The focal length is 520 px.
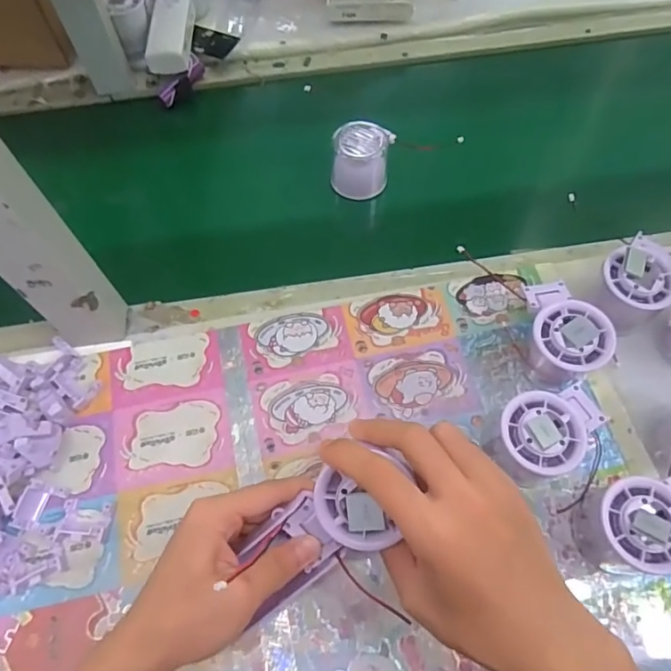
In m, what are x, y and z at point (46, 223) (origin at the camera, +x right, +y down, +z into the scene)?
(-0.191, -0.074, 0.343)

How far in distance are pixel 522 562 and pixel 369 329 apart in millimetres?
240

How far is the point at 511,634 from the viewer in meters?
0.241

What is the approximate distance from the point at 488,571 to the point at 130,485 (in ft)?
0.899

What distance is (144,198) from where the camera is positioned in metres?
0.643

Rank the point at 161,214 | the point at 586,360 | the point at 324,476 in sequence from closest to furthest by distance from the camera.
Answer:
the point at 324,476 < the point at 586,360 < the point at 161,214

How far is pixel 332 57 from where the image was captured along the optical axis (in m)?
0.636

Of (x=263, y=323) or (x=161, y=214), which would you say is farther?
(x=161, y=214)

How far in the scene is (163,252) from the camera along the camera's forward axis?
2.244ft

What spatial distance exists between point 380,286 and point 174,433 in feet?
0.718

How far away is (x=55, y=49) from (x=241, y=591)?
0.630 meters

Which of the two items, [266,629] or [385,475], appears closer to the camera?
[385,475]

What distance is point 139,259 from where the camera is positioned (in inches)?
26.29

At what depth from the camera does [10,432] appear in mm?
376

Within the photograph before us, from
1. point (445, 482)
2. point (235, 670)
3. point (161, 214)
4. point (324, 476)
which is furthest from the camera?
point (161, 214)

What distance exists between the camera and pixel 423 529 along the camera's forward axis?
253 mm

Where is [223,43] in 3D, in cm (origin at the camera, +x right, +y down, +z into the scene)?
(-13.2, -34.4, 61.2)

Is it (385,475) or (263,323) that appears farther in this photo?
(263,323)

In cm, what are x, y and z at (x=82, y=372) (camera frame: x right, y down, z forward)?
(-21.0, 3.1, 43.1)

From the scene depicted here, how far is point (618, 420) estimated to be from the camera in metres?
0.416

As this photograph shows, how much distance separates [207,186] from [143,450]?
39.9cm

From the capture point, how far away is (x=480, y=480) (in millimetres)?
273

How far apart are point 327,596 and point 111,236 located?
0.481 m
